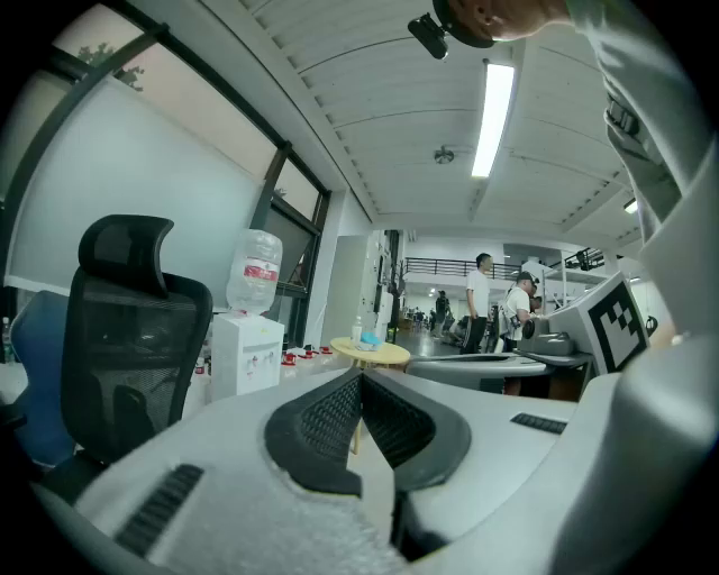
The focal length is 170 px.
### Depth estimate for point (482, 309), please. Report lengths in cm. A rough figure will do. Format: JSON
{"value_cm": 210}

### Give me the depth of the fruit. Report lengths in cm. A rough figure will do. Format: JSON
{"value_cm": null}

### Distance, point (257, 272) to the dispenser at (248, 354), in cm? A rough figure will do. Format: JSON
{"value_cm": 41}

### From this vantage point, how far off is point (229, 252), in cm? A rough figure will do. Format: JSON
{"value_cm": 118}

